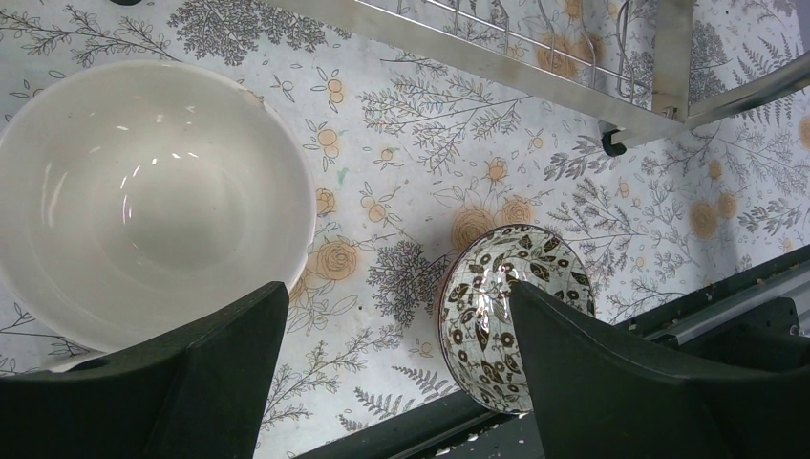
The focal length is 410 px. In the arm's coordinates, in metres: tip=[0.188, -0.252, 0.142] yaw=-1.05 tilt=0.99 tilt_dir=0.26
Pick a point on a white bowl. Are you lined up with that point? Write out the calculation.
White bowl: pixel (159, 190)
Spot straight below the gripper: (329, 275)
Gap right in the image ≈ -0.096 m
Gap up in the image ≈ 0.044 m
Image right, in the arm's axes = (cos(yaw), sin(yaw)) = (cos(-1.05), sin(-1.05)) = (0.498, -0.867)
Image up, in the arm's axes = (-sin(yaw), cos(yaw)) = (0.867, 0.498)
Move = gap right * image right + gap up * image up = -0.096 * (0.498, -0.867) + 0.044 * (0.867, 0.498) = (-0.010, 0.105) m
Goal = tip + move = (0.188, -0.252) + (-0.010, 0.105) = (0.178, -0.147) m
Length of the move = sqrt((-0.010)^2 + 0.105^2) = 0.105 m
Lined up (within 0.02 m)? 0.105 >= 0.02, so no
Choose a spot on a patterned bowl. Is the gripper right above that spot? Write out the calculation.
Patterned bowl: pixel (519, 252)
Spot straight below the gripper: (329, 275)
Gap right in the image ≈ 0.128 m
Gap up in the image ≈ 0.016 m
Image right, in the arm's axes = (cos(yaw), sin(yaw)) = (cos(-1.05), sin(-1.05)) = (0.498, -0.867)
Image up, in the arm's axes = (-sin(yaw), cos(yaw)) = (0.867, 0.498)
Move = gap right * image right + gap up * image up = 0.128 * (0.498, -0.867) + 0.016 * (0.867, 0.498) = (0.078, -0.103) m
Goal = tip + move = (0.188, -0.252) + (0.078, -0.103) = (0.266, -0.355) m
Length of the move = sqrt(0.078^2 + (-0.103)^2) = 0.129 m
Lined up (within 0.02 m)? 0.129 >= 0.02, so no
